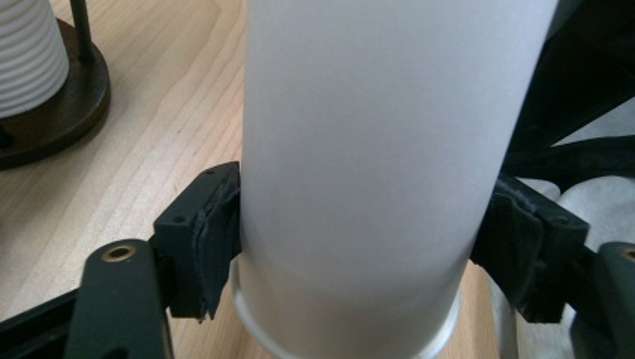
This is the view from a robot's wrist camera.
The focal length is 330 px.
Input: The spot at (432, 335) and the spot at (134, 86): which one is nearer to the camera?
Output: The spot at (432, 335)
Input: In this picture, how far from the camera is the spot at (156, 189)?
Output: 0.170 m
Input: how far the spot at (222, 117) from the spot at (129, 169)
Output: 0.065 m
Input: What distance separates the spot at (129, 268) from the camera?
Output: 0.061 m
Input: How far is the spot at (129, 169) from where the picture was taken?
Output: 0.170 m
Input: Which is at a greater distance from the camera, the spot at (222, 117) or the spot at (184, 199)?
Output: The spot at (222, 117)
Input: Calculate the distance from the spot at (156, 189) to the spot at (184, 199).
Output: 0.108 m
